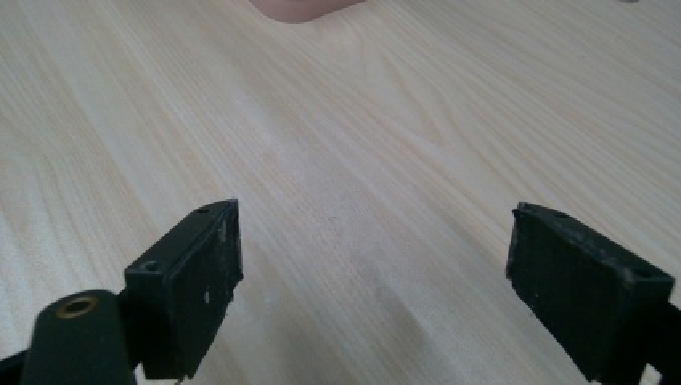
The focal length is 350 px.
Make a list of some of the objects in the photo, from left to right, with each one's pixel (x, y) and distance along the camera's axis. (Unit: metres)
small dark object: [174, 302]; 0.081 m
small dark object: [609, 308]; 0.081 m

